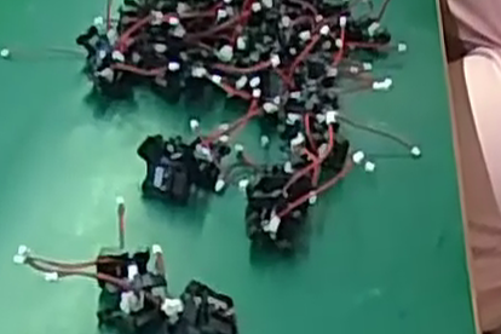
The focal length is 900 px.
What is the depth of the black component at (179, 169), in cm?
47.1
